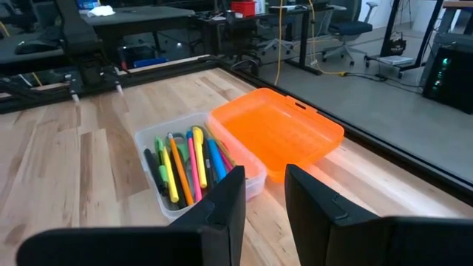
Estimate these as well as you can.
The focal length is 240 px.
the box seen at <179, 125> ahead of fingertips along the gripper's axis ... 29.9 cm
side shift to align with the box seen at <179, 125> ... 11.7 cm to the left
sideways alignment to the yellow pen seen at <197, 134> ... 8.3 cm to the left
